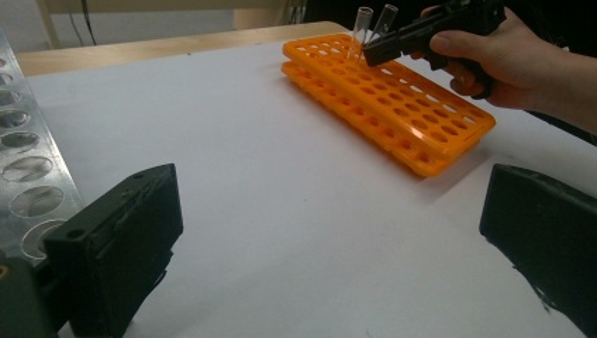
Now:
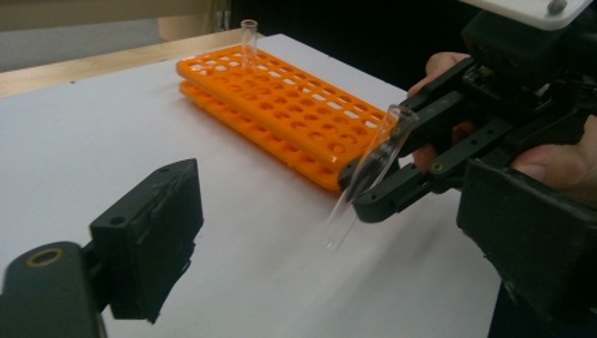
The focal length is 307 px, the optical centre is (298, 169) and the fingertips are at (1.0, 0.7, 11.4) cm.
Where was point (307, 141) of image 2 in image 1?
[411, 127]
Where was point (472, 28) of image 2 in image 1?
out of view
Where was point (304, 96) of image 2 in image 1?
[403, 86]
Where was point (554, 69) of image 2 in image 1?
out of view
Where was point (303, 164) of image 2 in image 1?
[399, 149]
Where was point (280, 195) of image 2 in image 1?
[373, 178]
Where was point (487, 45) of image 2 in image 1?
out of view
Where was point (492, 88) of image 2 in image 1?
out of view
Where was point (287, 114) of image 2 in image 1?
[389, 101]
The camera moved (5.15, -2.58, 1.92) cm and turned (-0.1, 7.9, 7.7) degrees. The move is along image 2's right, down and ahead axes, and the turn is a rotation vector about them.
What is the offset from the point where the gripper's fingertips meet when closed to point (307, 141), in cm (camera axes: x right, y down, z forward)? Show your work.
Match in image 1: (411, 127)
Lens distortion: small
With the camera's turn undone = (411, 127) rotated by (0.1, -7.9, -7.7) degrees = (359, 117)
Disparity in x = 359 - 307 = 52 px
Pixels from centre = 359 - 298 = 61 px
Depth = (focal length × move right - pixels from centre × move ahead) / disparity = (307 × 5.15 - 61 × 1.92) / 52 = (1581.05 - 117.12) / 52 = 1463.93 / 52 = 28.2 cm
Right of the camera = (x - centre x) × depth / focal length = (307 - 298) × 28.2 / 307 = 0.8 cm
Down from the camera = (y - centre y) × depth / focal length = (141 - 169) × 28.2 / 307 = -2.6 cm
Offset = (right, down, depth) - fingertips = (0.8, -2.6, 28.2) - (1.0, 0.7, 11.4) = (-0.2, -3.3, 16.8) cm
Between the fingers? no
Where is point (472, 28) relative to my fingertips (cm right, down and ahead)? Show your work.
Match in image 1: out of view, so can't triangulate
Estimated depth ≈ 15.6 cm
Right of the camera ≈ 9.0 cm
Down from the camera ≈ -7.2 cm
Offset = (right, down, depth) - fingertips = (9.0, -7.2, 15.6) - (1.0, 0.7, 11.4) = (8.0, -7.9, 4.2) cm
Between the fingers? no
